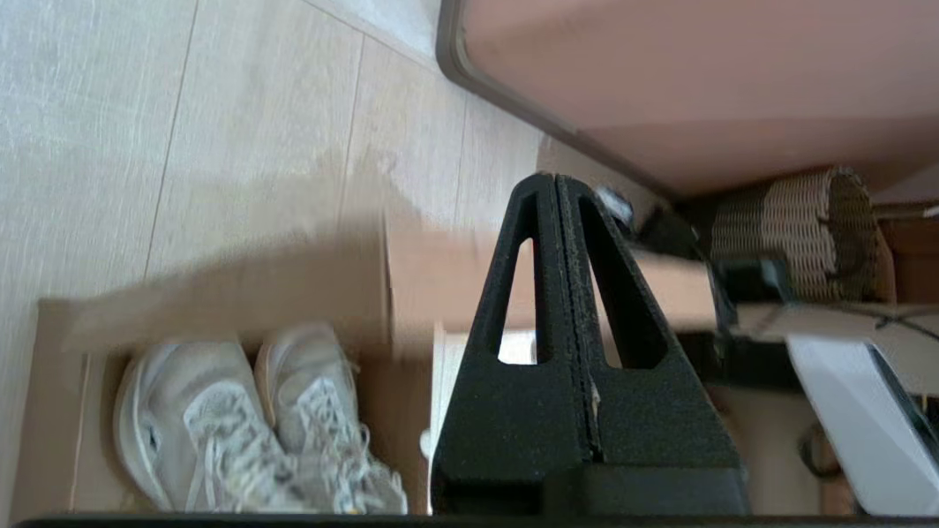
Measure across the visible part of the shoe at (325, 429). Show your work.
Physical span ~ 7.5 cm
Opposite edges: (283, 448), (357, 416)
Span in pixels = sqrt((357 - 283)**2 + (448 - 416)**2) = 81 px
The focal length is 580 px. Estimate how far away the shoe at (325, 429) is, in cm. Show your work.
Distance = focal length * physical span / span in pixels = 580 * 7.5 / 81 = 53.7 cm
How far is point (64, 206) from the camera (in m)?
0.502
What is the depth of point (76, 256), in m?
0.504
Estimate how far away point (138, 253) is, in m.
0.543
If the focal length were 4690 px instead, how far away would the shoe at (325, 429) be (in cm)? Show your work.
Distance = focal length * physical span / span in pixels = 4690 * 7.5 / 81 = 434.3 cm
